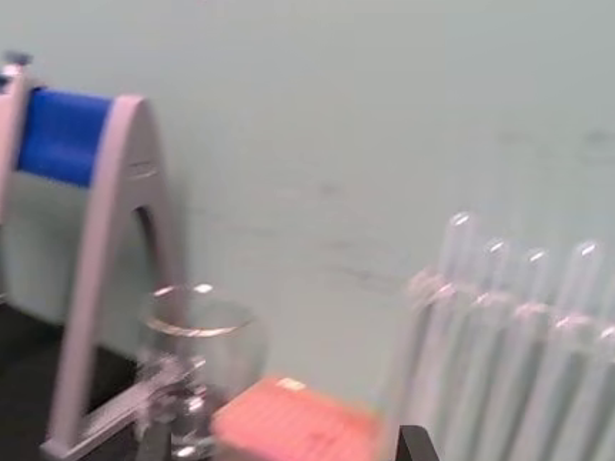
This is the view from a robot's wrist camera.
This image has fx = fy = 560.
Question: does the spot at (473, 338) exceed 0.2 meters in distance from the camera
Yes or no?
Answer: Yes.

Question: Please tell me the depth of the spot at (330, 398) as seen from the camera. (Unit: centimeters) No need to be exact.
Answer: 46 centimeters.

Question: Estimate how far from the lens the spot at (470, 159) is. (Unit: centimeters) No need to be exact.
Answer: 39 centimeters.

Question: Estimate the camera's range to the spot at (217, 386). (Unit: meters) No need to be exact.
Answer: 0.42 meters.

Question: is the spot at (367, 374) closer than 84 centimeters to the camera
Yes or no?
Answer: Yes.

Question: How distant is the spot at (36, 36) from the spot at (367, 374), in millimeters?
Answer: 459 millimeters.

